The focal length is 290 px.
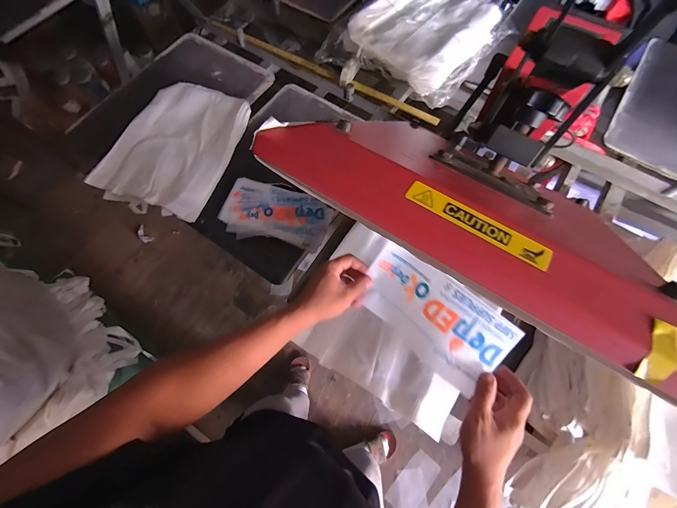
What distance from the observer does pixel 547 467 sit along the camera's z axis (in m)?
0.506

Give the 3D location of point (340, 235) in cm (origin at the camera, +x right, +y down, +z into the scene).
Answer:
(0.4, -3.9, 60.9)

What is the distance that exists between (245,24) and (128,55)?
1225 millimetres

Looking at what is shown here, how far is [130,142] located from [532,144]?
997mm

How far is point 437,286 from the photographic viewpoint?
43.1cm

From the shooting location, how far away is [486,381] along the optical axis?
1.272 feet

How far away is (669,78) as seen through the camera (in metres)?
0.884

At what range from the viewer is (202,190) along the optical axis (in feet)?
2.678

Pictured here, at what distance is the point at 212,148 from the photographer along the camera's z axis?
87.4 cm

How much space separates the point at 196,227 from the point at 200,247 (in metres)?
0.917

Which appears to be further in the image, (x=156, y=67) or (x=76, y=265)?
(x=76, y=265)

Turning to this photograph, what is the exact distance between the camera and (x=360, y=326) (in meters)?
0.545

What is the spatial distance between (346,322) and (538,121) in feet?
1.345

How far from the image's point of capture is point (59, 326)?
957 millimetres

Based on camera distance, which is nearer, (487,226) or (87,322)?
(487,226)

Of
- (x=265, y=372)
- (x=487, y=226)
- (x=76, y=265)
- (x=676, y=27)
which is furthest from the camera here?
(x=676, y=27)

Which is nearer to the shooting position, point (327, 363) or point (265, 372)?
point (327, 363)

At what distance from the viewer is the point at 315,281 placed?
0.435m

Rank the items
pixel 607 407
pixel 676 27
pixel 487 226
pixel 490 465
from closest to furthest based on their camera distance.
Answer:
pixel 487 226, pixel 490 465, pixel 607 407, pixel 676 27

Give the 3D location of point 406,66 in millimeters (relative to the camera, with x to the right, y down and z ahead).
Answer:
(205, -566, 878)

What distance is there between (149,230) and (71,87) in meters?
0.867

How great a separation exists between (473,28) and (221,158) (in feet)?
3.043

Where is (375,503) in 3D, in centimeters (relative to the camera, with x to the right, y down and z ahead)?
(6.9, 46.5, 54.2)
